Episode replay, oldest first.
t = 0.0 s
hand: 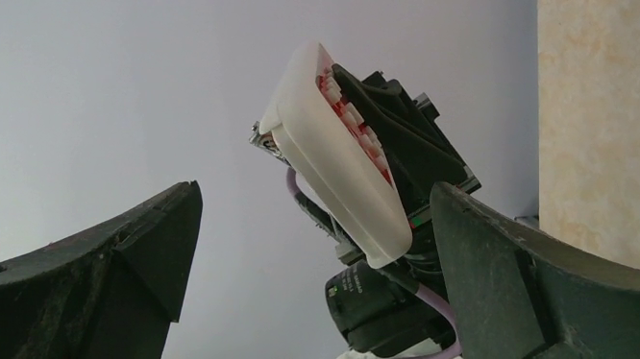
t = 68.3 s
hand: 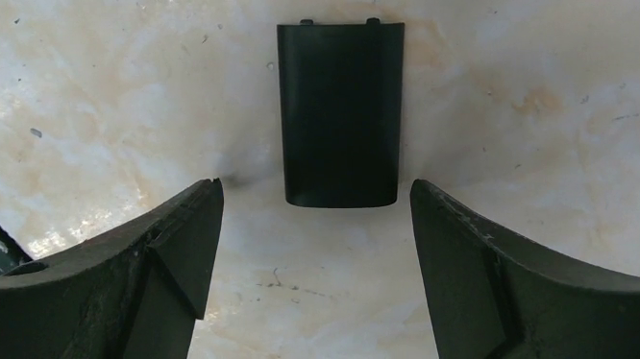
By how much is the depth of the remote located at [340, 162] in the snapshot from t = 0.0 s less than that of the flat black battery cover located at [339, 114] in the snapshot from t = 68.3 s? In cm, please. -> 3.4 cm
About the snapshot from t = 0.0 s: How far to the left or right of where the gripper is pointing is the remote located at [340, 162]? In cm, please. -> Right by 0.8 cm
